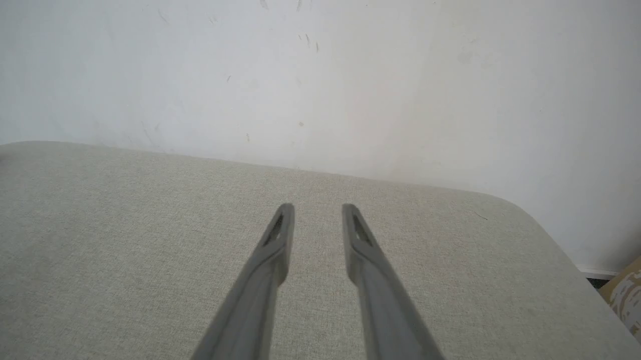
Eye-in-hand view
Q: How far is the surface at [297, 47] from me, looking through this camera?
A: Somewhere near 45.2 centimeters.
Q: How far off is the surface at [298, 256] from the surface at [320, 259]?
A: Best guess: 2.5 centimeters.
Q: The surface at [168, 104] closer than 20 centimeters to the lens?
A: No.
